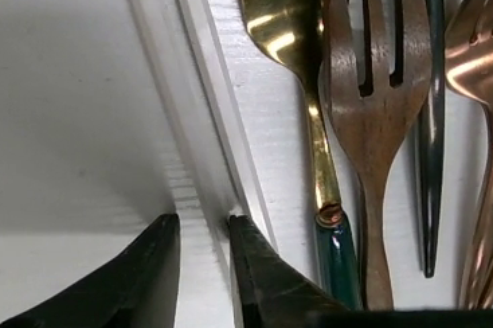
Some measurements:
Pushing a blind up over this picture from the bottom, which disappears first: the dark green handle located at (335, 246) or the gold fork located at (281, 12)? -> The dark green handle
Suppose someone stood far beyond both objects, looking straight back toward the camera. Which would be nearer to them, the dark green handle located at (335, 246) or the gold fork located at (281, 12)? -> The dark green handle
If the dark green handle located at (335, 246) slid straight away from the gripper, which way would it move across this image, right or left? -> Right
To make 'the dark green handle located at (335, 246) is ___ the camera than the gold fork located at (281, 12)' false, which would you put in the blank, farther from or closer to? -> Closer to
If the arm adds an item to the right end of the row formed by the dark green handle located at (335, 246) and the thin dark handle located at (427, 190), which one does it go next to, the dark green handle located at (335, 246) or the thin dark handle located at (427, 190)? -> The thin dark handle
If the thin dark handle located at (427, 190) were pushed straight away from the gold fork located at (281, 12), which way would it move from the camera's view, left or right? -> Right
